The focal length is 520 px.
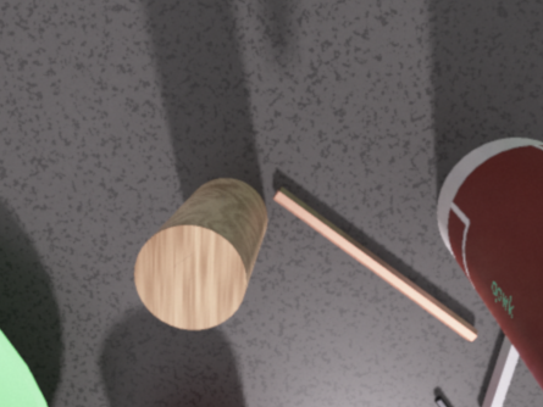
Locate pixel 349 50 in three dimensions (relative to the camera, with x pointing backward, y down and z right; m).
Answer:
(-0.158, -0.047, 0.024)

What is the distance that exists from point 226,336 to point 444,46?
0.401ft

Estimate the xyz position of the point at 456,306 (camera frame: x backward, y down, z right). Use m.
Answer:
(-0.177, 0.036, 0.064)

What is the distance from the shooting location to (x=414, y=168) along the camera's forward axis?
0.166 metres

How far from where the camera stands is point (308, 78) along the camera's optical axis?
16.1 centimetres

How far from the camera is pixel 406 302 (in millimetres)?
178

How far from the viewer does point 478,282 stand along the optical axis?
12.5 cm

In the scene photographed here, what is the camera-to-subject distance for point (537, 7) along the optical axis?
0.490ft

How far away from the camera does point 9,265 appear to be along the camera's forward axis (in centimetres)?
18.8

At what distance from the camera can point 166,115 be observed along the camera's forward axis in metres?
0.169

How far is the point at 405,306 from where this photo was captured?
17.9 centimetres
